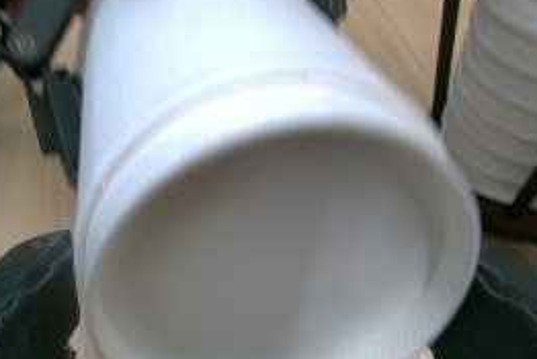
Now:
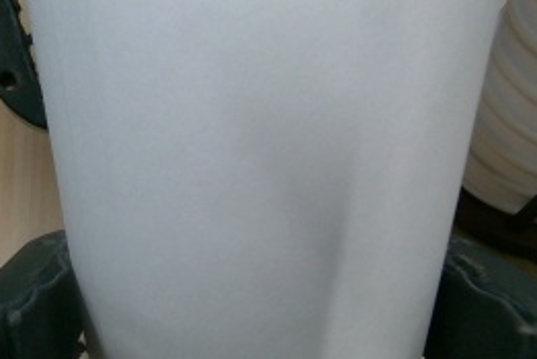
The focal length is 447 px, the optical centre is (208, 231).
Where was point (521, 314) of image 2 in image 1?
on the gripper
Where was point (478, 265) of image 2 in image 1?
on the gripper
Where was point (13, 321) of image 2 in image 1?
on the gripper
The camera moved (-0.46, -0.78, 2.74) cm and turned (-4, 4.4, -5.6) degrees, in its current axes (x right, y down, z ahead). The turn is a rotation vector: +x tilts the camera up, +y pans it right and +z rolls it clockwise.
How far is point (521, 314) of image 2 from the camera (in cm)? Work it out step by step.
In image 1: it moves with the camera, so can't triangulate
Depth by eye ~ 6.5 cm
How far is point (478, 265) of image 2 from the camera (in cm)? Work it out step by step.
In image 1: it moves with the camera, so can't triangulate
Depth by eye ~ 7.8 cm
